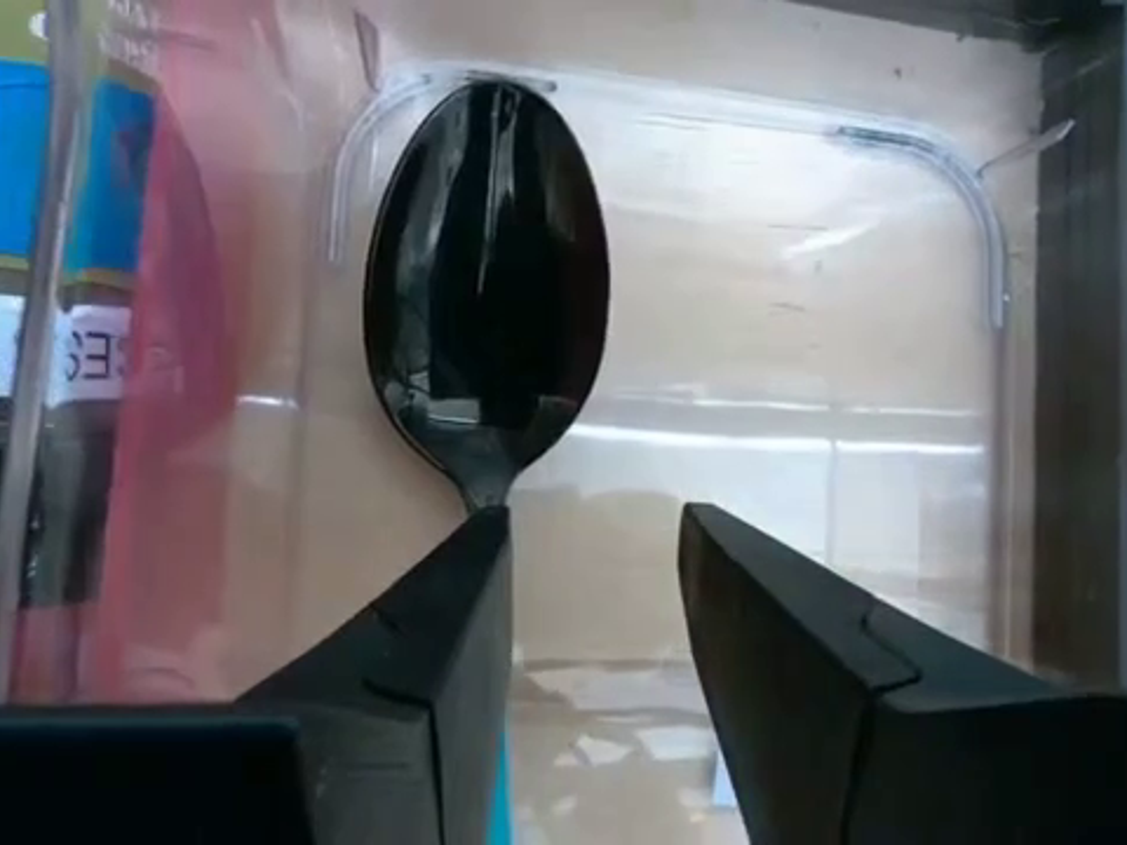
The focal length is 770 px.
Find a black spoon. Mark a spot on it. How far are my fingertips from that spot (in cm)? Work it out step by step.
Where the fingertips would meet: at (611, 555), depth ≈ 10.9 cm
Black spoon: at (487, 296), depth ≈ 13.4 cm
Forward = object depth − fingertip depth = 13.4 − 10.9 = 2.5 cm
Right of the fingertips ≈ -1.9 cm
Down from the fingertips ≈ -4.1 cm
Total distance = √(forward² + right² + down²) = √(2.5² + (-1.9)² + (-4.1)²) = 5.2 cm
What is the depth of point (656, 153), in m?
0.16
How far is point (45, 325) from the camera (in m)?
0.09
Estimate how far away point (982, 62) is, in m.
0.17
